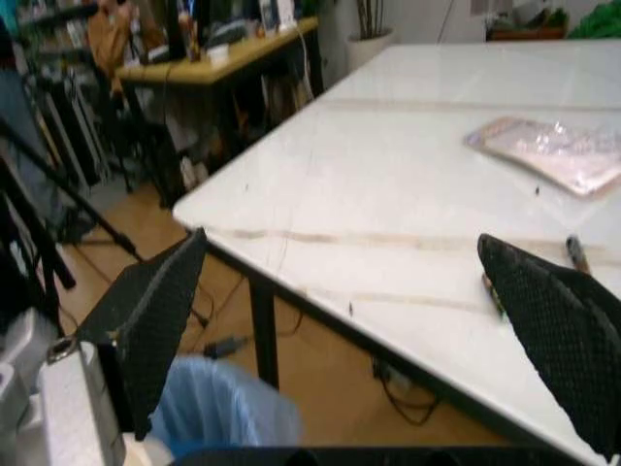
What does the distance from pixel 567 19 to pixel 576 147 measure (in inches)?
72.96

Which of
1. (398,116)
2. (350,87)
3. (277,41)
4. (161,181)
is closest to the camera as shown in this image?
(398,116)

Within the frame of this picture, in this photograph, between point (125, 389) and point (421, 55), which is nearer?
point (125, 389)

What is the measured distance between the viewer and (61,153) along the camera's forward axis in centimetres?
245.2

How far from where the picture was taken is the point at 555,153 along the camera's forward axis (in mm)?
399

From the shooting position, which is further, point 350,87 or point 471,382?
point 350,87

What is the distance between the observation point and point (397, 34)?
249.6 centimetres

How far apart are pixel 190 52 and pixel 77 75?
1.540 meters

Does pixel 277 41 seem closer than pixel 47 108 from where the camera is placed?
Yes

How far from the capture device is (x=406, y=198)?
41.4cm

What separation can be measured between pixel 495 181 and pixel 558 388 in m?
0.372

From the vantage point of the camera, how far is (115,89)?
195.6 cm

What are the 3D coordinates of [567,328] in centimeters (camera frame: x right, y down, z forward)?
(6.7, 1.9, 8.0)

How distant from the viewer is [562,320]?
0.081m

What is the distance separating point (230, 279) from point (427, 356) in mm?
1412

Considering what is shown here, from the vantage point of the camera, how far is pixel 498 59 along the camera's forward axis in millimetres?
693

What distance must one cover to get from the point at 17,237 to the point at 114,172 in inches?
83.03

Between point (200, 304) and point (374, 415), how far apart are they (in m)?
0.885

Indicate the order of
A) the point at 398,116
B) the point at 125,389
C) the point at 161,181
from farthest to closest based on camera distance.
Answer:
the point at 161,181 > the point at 398,116 > the point at 125,389

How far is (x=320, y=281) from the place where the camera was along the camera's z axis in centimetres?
34.2

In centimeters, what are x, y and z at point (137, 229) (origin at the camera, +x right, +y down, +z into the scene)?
(-112.3, -1.4, 205.8)

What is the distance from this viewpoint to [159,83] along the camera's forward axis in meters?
1.564

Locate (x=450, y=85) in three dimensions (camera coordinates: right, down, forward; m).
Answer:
(0.293, -0.225, 0.642)
